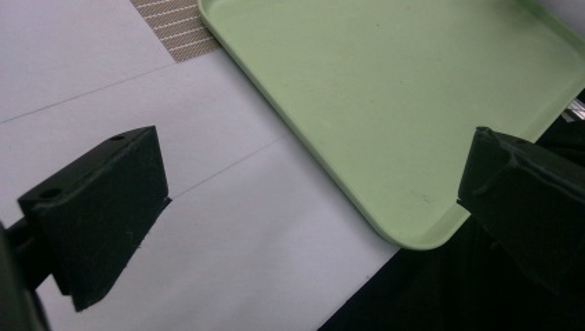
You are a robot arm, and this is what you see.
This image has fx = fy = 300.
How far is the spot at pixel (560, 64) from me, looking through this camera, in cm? 33.6 cm
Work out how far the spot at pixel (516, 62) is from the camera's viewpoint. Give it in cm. 31.8 cm
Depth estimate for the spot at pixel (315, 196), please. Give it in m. 0.197 m
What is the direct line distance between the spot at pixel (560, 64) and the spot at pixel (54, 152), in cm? 48.2 cm
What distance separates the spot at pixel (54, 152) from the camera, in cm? 17.0 cm
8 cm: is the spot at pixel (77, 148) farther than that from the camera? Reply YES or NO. YES
